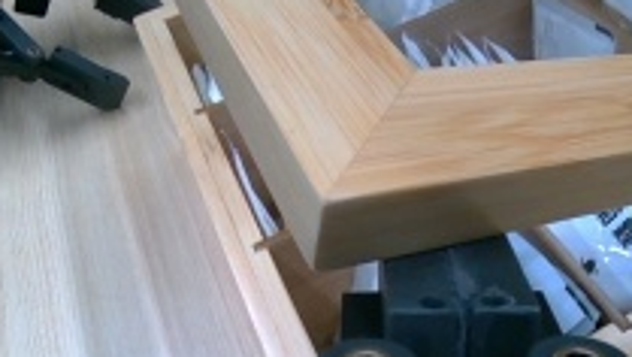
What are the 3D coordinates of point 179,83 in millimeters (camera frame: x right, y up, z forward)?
(-49, 35, 250)

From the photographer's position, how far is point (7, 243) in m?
0.32

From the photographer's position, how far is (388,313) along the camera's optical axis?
0.252 ft

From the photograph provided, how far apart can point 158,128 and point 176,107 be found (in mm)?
119

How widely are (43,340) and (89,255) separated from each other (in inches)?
1.68

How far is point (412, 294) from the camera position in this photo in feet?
0.26

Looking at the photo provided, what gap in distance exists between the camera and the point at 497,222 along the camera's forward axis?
9.0 centimetres

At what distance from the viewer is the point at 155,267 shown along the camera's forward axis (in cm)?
29.0

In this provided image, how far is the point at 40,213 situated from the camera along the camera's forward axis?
331 millimetres

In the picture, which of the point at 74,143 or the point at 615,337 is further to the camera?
the point at 74,143

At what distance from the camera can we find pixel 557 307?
14.9cm

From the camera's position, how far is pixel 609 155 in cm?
8.8

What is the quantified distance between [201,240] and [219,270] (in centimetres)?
2.0

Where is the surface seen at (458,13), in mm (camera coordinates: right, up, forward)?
(54, 62, 245)

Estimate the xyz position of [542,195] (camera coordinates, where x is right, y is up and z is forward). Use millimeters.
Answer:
(32, -2, 89)

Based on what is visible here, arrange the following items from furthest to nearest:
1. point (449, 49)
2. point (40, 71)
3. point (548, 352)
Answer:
1. point (40, 71)
2. point (449, 49)
3. point (548, 352)

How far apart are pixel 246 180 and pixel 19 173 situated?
19.7 centimetres

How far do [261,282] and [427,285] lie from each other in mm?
97

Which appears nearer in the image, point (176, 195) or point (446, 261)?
point (446, 261)

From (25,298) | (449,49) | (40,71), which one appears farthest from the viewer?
(40,71)

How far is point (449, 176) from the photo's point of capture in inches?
3.28

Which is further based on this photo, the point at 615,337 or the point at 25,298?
the point at 25,298

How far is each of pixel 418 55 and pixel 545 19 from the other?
52 mm
